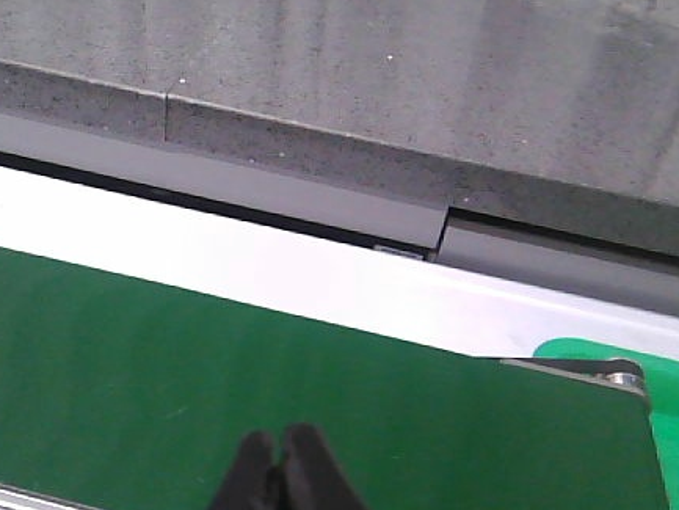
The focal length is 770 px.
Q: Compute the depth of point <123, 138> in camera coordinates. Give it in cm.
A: Around 58.3 centimetres.
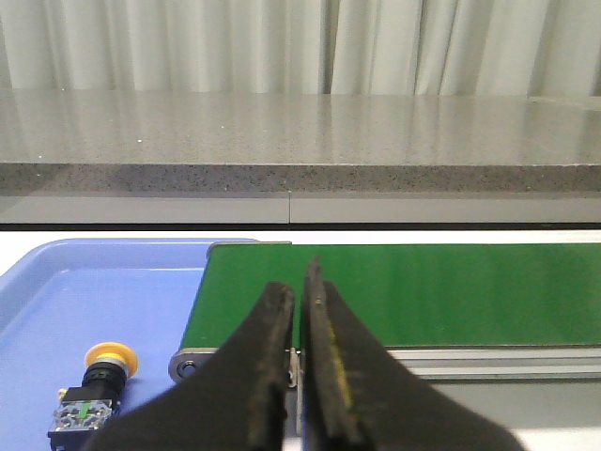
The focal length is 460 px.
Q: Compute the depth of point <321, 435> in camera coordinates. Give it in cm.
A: Around 7.2 centimetres.
